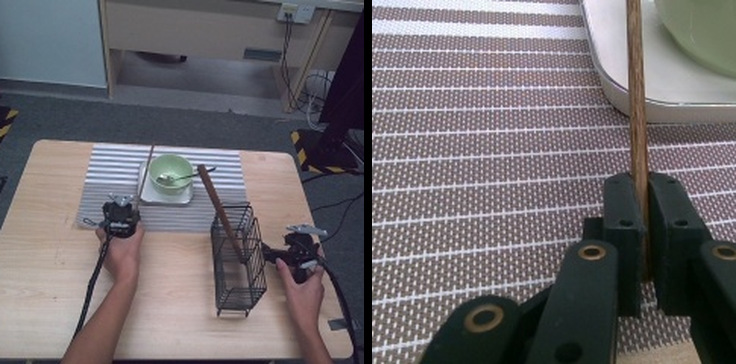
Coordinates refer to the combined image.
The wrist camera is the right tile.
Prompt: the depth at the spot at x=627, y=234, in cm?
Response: About 7 centimeters from the camera.

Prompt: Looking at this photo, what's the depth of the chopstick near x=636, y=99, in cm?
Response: Roughly 10 centimeters.

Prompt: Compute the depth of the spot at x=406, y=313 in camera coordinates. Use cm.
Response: About 10 centimeters.

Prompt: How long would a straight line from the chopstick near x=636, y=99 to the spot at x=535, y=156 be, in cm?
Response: Around 5 centimeters, point to point.

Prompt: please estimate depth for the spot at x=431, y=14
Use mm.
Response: Close to 182 millimeters.

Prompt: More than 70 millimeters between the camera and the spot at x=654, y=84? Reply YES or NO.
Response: YES

